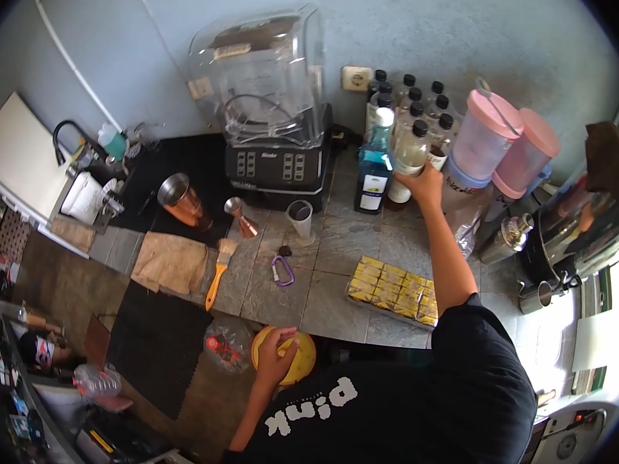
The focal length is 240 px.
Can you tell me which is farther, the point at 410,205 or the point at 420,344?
the point at 410,205

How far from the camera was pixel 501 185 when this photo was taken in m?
0.44

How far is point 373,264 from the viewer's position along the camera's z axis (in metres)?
0.48

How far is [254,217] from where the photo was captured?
637mm

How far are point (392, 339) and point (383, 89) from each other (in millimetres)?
563

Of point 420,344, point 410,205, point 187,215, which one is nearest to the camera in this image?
point 420,344

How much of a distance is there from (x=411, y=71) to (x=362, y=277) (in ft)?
1.71

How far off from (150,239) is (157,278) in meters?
0.14

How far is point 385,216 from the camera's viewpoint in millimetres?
605

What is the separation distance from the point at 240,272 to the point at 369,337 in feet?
1.14

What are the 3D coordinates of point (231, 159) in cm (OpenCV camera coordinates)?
(-17.3, -16.3, 49.4)

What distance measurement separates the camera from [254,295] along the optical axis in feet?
1.78

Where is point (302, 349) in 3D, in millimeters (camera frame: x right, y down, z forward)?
(-26, 518, 952)

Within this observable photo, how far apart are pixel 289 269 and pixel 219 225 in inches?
24.18

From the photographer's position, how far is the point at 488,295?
1.579ft

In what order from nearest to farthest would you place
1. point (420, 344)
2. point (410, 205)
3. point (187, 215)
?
1. point (420, 344)
2. point (187, 215)
3. point (410, 205)

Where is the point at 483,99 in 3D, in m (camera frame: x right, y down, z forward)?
(0.337, -0.254, 0.309)

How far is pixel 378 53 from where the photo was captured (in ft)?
1.48

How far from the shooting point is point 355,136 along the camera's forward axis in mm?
703

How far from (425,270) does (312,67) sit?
0.51 meters

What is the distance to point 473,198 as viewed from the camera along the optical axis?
466 millimetres
